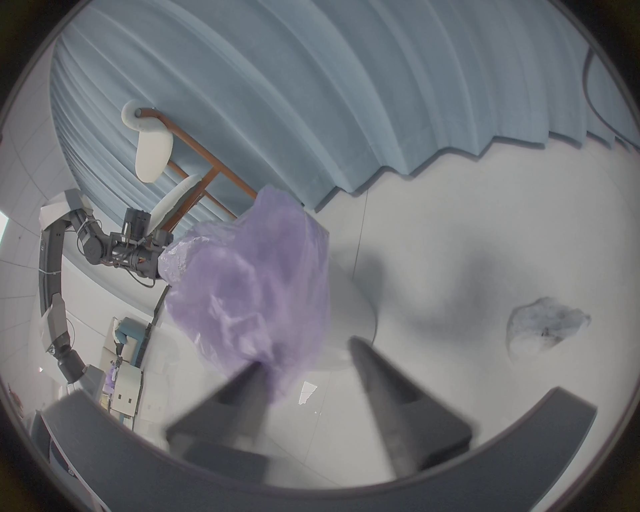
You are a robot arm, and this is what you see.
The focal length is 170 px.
**Question:** Does the gap between the lens and the point at column 258, row 162 exceed 100 cm? Return a boolean.
**Answer:** False

**Question:** How far is the point at column 426, row 275 from where the picture was taken (centimetres)? Roughly is fine.
**Answer:** 29

**Question:** the point at column 168, row 226 or the point at column 414, row 287 nearer to camera
**Answer:** point at column 414, row 287

**Question:** Work out which of the point at column 301, row 388 and the point at column 450, row 274 is closer to the camera.
**Answer:** point at column 450, row 274

**Question:** How far would I have to move to get from the point at column 258, row 162 to the point at column 450, row 274 in a straight line (centimetres)? Roughly is fine.
**Answer:** 71

**Question:** Find the depth of the point at column 369, row 332. In centimetres, please. Roughly is fine.
**Answer:** 28

**Question:** Distance between the point at column 168, row 226 and the point at column 426, row 275 please
In centimetres, please. Roughly is fine.
**Answer:** 73

